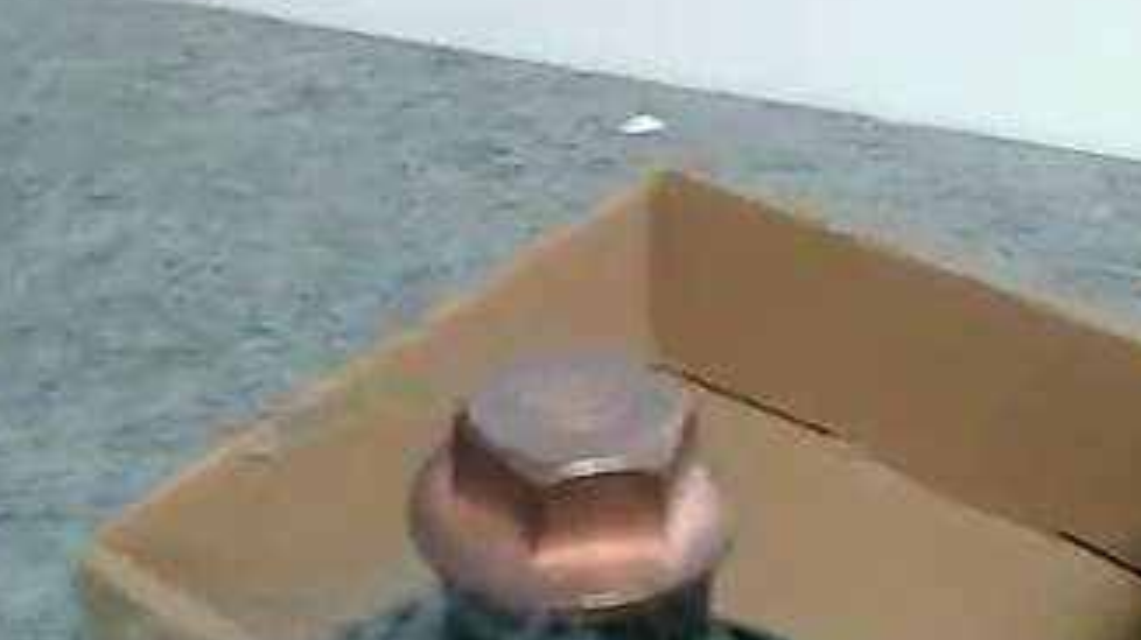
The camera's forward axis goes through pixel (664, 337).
In the camera's frame, with x forward, y right, z down, what is the (x, y, z) position of the copper bolt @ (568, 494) in cm?
Answer: [9.0, -0.6, 0.9]
